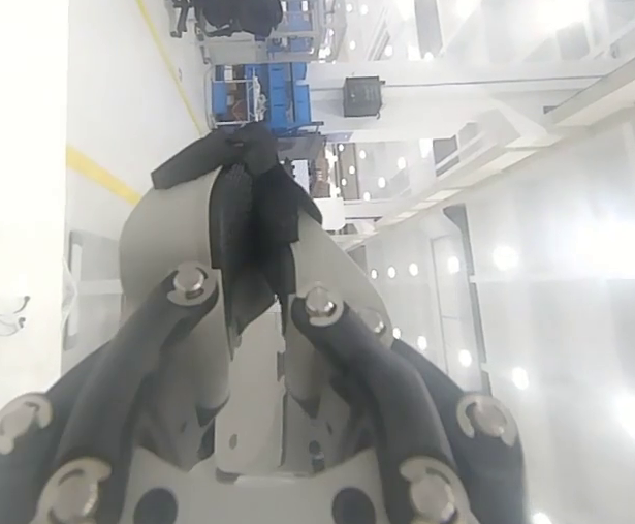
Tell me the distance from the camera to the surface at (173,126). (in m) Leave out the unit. 3.8
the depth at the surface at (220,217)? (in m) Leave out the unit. 0.1
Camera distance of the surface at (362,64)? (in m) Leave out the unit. 5.9
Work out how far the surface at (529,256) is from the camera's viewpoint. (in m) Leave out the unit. 5.7
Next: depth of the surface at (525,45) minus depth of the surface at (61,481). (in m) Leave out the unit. 5.3
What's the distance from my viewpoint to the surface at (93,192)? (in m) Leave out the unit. 2.1
